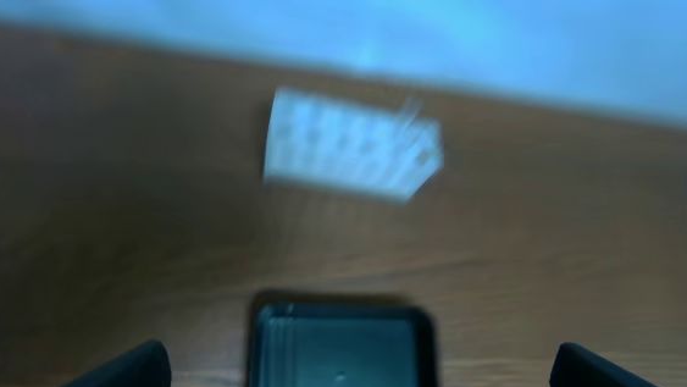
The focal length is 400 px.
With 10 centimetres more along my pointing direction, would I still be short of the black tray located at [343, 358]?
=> yes
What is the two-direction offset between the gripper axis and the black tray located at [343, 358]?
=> left: 2.9 centimetres / down: 23.6 centimetres
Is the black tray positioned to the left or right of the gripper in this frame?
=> left
